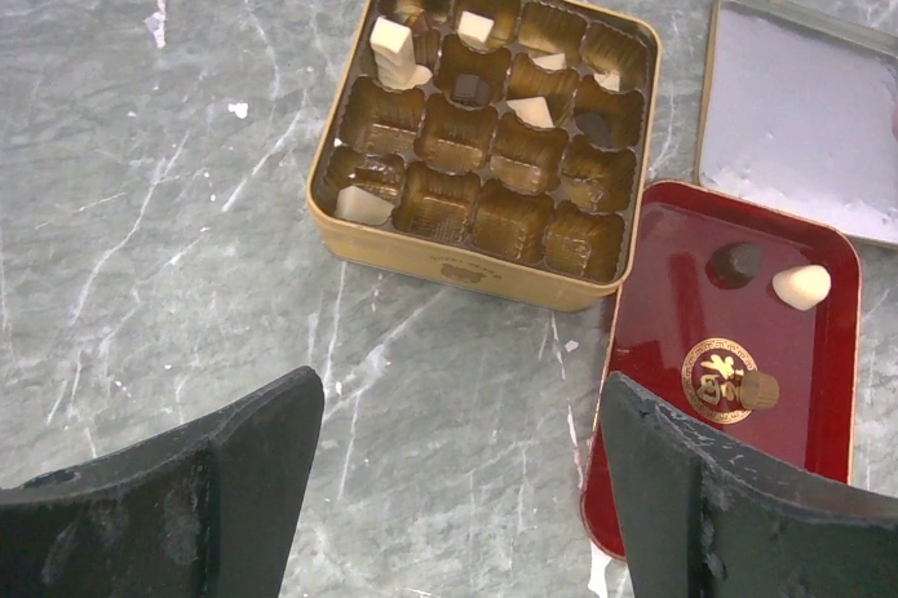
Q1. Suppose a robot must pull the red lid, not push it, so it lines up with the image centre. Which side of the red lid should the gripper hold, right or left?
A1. left

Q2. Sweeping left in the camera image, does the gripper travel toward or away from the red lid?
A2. away from

